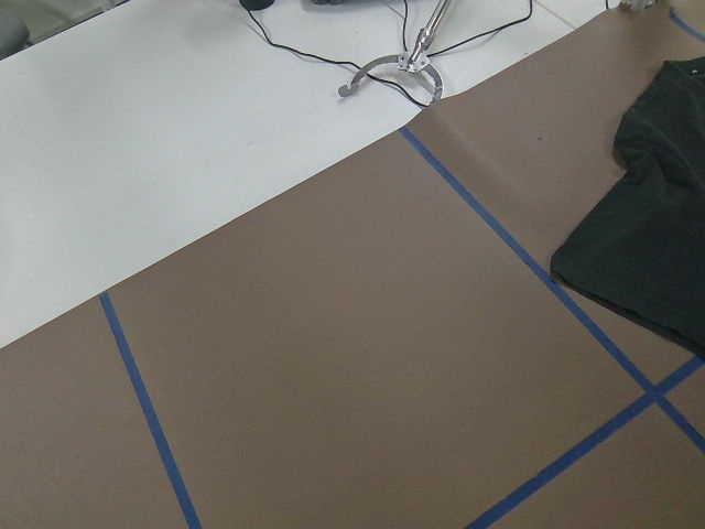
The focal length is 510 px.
- Depth of the surface at <313, 349> from the viewer? Roughly is fine.
- 51 cm
- How much more distant than the surface at <126, 434> is the surface at <457, 19>? Roughly is fine.
- 40 cm
- Let me know whether the surface at <151, 34> is farther from the camera than 190 cm. Answer yes or no.
- no
- Looking at this photo, what's the depth of the surface at <355, 90>? Roughly is fine.
- 82 cm
